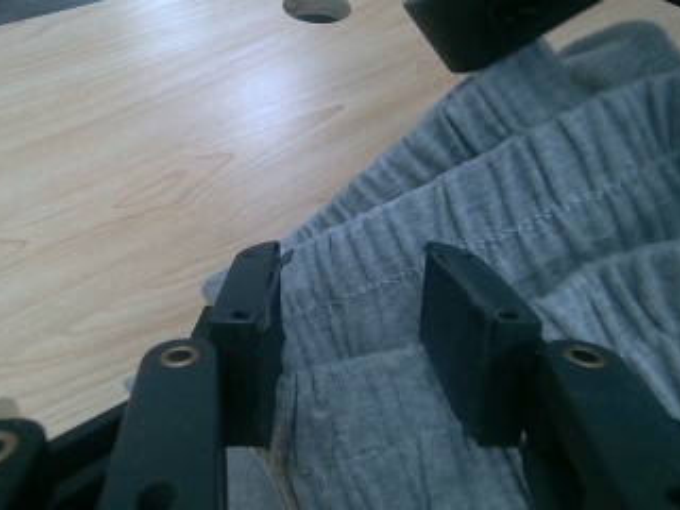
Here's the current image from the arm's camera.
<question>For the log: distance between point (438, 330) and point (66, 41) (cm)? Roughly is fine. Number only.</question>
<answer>30</answer>
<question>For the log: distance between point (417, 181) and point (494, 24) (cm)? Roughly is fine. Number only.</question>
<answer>6</answer>
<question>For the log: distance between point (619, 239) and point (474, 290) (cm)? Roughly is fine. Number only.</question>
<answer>7</answer>
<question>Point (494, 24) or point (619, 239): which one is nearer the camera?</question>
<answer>point (494, 24)</answer>
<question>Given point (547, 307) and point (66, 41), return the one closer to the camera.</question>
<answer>point (547, 307)</answer>
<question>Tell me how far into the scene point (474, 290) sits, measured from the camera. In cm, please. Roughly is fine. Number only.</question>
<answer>8</answer>
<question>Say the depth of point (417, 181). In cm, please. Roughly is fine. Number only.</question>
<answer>15</answer>
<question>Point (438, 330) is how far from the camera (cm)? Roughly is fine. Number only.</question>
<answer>9</answer>
